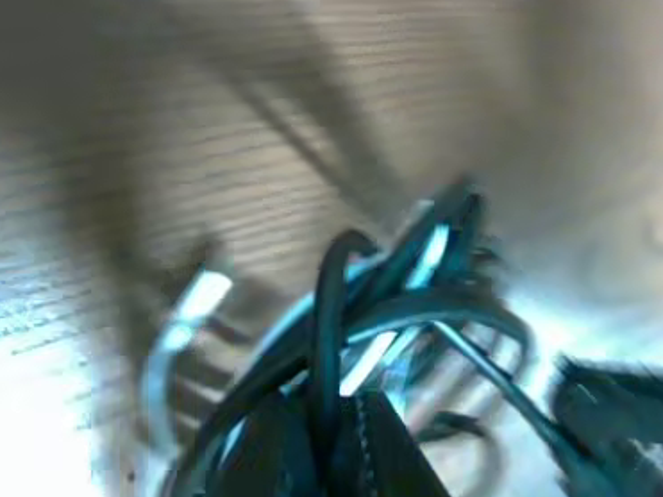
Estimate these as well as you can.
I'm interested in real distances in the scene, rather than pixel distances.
line length pixel 310,59 to pixel 227,487 - 149 millimetres
proximity winner pixel 168,336 vs pixel 227,487 - pixel 227,487
pixel 377,27 depth (from camera) - 200 millimetres
pixel 601,295 vs pixel 272,410 nearer camera - pixel 272,410
Euclidean distance pixel 168,336 to pixel 377,27 - 125 millimetres
